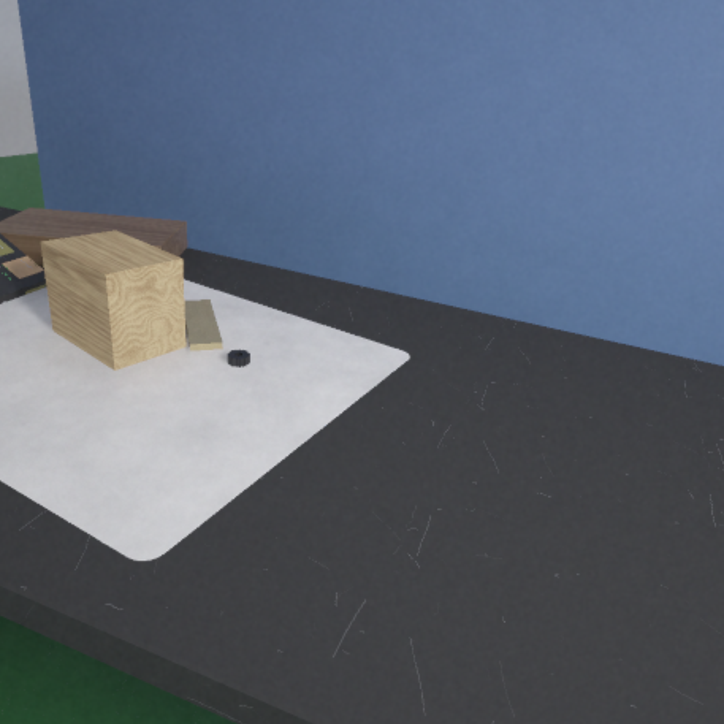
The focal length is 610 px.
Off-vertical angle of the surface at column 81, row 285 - 0 degrees
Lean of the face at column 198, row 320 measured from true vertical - 90 degrees
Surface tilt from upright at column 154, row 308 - 0 degrees
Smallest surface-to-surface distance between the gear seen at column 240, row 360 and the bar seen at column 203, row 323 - 22 mm
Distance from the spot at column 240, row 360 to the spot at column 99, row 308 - 133 mm
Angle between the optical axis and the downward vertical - 63 degrees
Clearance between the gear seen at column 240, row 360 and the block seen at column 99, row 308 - 51 mm
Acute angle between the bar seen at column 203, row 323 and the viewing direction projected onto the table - 21 degrees
